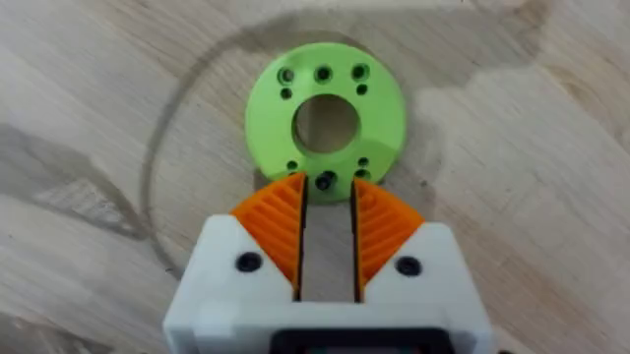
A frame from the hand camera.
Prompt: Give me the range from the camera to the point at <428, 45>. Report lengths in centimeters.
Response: The point at <428, 45> sits about 19.9 cm away.

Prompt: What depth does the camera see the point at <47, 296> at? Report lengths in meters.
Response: 0.252 m or so.

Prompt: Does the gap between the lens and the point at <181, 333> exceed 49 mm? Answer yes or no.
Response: yes

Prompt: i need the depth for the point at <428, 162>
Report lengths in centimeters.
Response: 22.1 cm, roughly.

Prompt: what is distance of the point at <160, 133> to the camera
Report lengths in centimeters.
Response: Roughly 21.4 cm from the viewpoint.

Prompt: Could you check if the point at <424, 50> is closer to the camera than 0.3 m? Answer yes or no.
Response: yes

